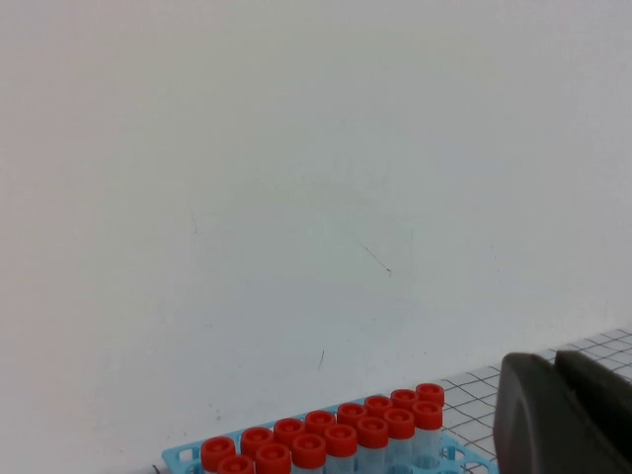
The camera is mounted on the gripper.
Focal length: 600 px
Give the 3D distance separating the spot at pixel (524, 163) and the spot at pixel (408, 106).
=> 23.6 centimeters
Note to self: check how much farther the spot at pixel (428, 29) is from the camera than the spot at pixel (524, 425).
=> 66.7 centimeters
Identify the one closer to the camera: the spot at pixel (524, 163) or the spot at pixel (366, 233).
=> the spot at pixel (366, 233)
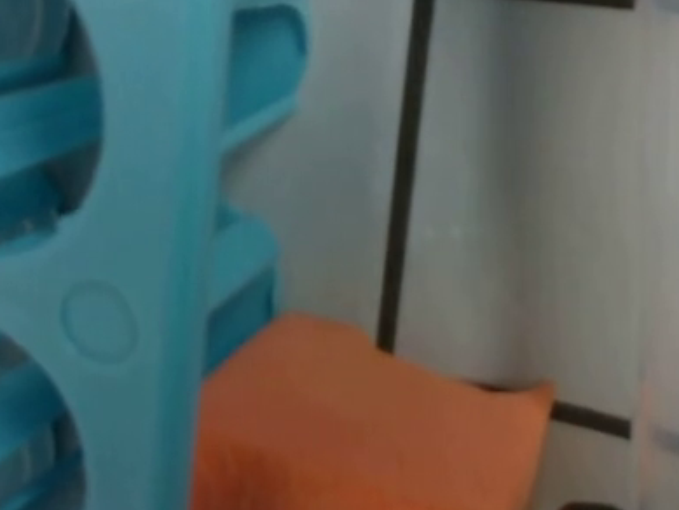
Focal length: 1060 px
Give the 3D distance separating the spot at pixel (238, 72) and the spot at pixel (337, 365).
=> 3.7 centimeters
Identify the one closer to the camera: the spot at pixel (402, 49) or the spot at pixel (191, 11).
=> the spot at pixel (191, 11)
